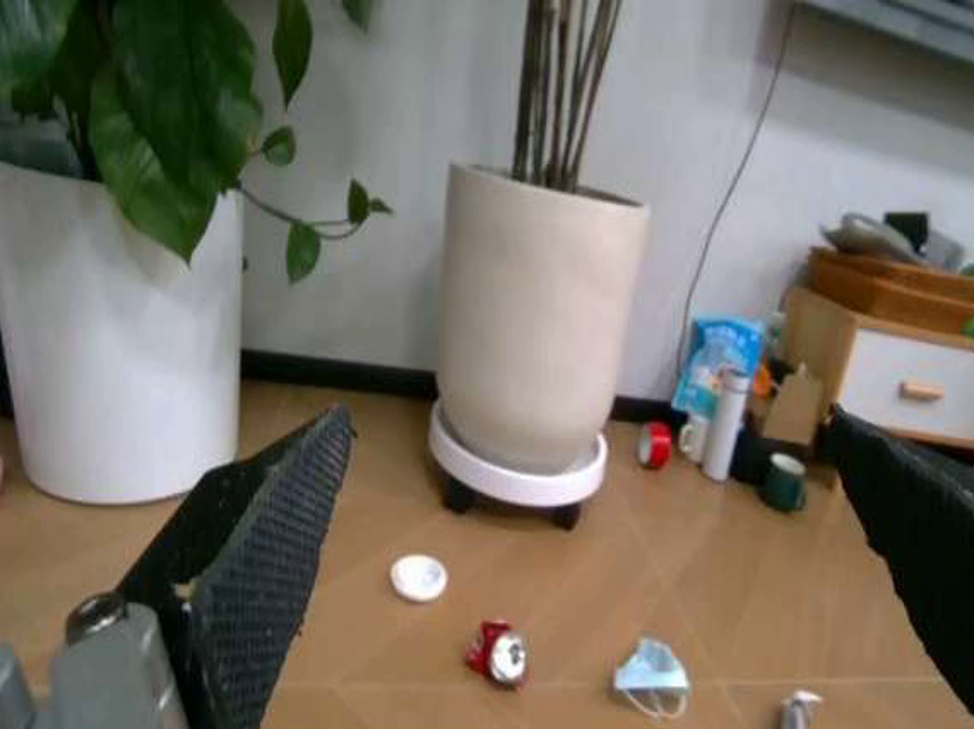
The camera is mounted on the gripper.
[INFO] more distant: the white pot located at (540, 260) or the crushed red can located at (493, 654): the white pot
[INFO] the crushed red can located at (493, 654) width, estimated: 0.084m
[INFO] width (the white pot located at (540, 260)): 0.355m
